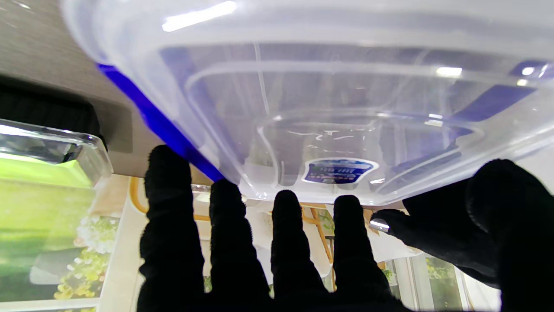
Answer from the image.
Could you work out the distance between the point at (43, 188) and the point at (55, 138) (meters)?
Around 0.327 meters.

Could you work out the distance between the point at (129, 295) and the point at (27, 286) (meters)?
Around 0.143 meters.

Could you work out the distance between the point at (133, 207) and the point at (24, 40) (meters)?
Around 0.392 meters.

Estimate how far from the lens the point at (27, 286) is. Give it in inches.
Its depth is about 13.9 inches.

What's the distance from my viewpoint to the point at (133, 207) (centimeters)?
Roughly 46.2 centimeters.

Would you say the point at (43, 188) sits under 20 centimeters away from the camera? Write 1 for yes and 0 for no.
0

